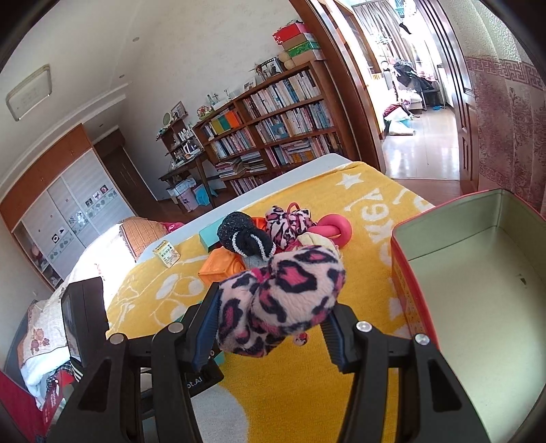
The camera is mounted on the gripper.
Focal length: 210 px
* **point (173,143) distance to camera:** 2.7 metres.
* **further back: point (253,118) or point (407,216):** Point (253,118).
* **closer to camera (point (379,251) vs point (202,197)):** Point (379,251).
